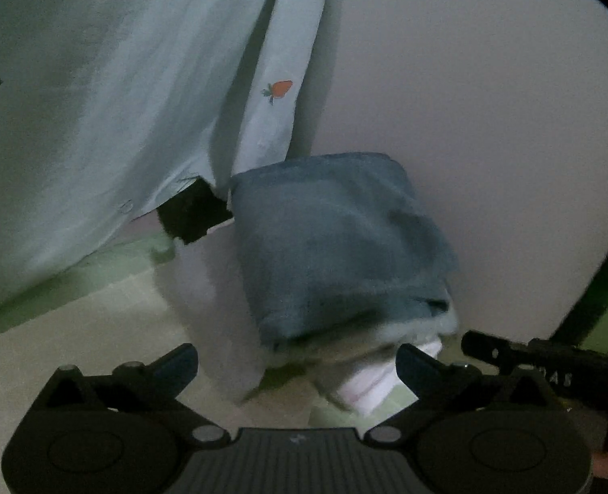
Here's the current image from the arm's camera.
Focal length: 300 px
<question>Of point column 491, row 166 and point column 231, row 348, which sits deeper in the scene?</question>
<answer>Point column 491, row 166</answer>
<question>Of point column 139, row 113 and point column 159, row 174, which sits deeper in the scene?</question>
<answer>Point column 159, row 174</answer>
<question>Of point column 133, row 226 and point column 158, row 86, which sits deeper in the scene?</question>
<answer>Point column 133, row 226</answer>
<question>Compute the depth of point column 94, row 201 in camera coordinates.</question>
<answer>14.9 inches</answer>
